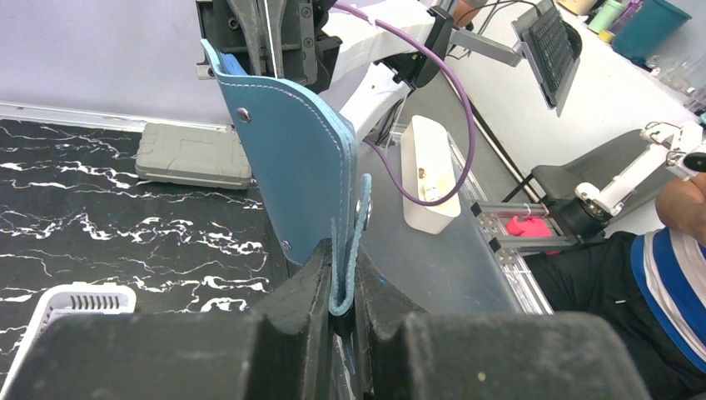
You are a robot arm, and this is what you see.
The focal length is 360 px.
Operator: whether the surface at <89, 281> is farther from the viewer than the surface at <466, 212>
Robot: No.
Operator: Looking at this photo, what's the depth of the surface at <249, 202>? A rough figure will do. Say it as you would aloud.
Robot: Seventy-one centimetres.
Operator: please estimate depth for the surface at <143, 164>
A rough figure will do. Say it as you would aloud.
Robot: Sixty-three centimetres.
